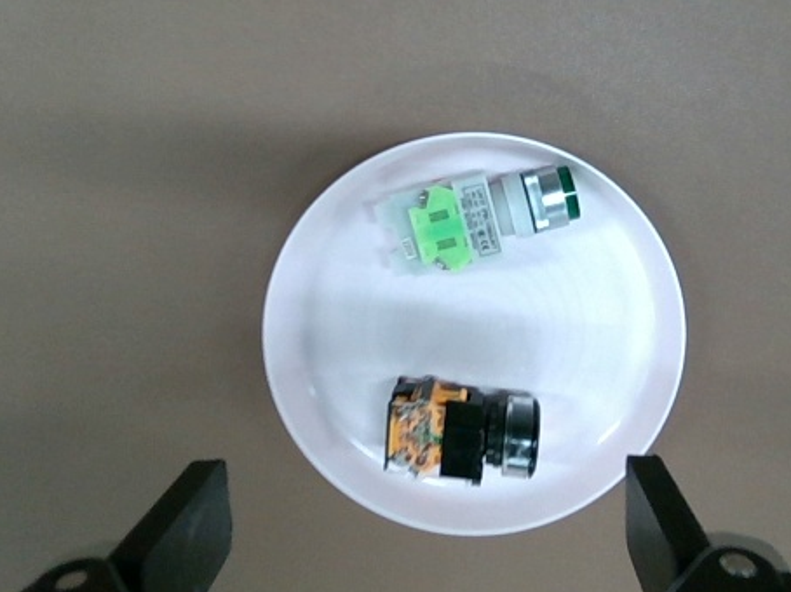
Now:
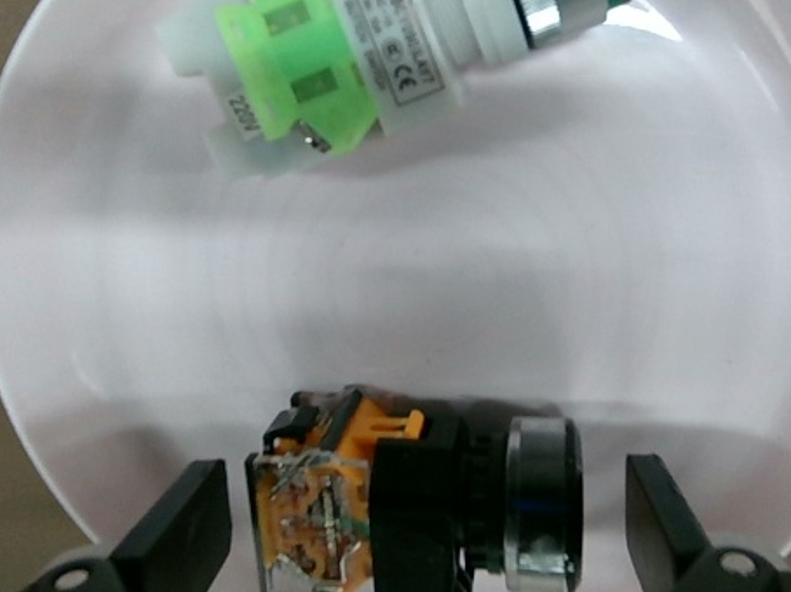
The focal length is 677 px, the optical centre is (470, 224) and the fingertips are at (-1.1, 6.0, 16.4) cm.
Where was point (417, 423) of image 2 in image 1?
[464, 394]
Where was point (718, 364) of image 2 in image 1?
[606, 380]
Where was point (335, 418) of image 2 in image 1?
[423, 389]
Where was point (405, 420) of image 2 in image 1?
[458, 392]
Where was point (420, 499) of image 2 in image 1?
[467, 427]
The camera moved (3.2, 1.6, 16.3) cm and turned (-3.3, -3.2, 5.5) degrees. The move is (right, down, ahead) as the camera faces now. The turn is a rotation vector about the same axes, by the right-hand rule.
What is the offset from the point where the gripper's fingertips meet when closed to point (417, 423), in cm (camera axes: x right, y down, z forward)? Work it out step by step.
In image 1: (464, 394)
Lens distortion: small
Corrected for the turn = (464, 394) rotated by (3.3, 3.2, -5.5) degrees = (516, 351)
Parallax in x = 516 - 417 = 99 px
Pixels from centre = 516 - 470 = 46 px
Depth = (focal length * move right - pixels from centre * move ahead) / parallax = (677 * 3.2 - 46 * 16.3) / 99 = (2166.4 - 749.8) / 99 = 1416.6 / 99 = 14.3 cm
Right of the camera = (x - centre x) * depth / focal length = (417 - 470) * 14.3 / 677 = -1.1 cm
Down from the camera = (y - centre y) * depth / focal length = (423 - 224) * 14.3 / 677 = 4.2 cm
Offset = (right, down, depth) - fingertips = (-1.1, 4.2, 14.3) - (-1.1, 6.0, 16.4) = (0.0, -1.8, -2.1) cm
Is that point where the fingertips would close? no
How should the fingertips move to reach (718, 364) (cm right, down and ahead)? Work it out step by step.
In image 1: (606, 380)
Lens distortion: small
Corrected for the turn = (606, 380) rotated by (3.3, 3.2, -5.5) degrees = (657, 326)
Parallax in x = 657 - 718 = -61 px
Pixels from centre = 657 - 470 = 187 px
Depth = (focal length * move right - pixels from centre * move ahead) / parallax = (677 * 3.2 - 187 * 16.3) / (-61) = (2166.4 - 3048.1) / (-61) = -881.7 / (-61) = 14.5 cm
Right of the camera = (x - centre x) * depth / focal length = (718 - 470) * 14.5 / 677 = 5.3 cm
Down from the camera = (y - centre y) * depth / focal length = (364 - 224) * 14.5 / 677 = 3.0 cm
Offset = (right, down, depth) - fingertips = (5.3, 3.0, 14.5) - (-1.1, 6.0, 16.4) = (6.4, -3.0, -1.9) cm
Is that point where the fingertips would close? no
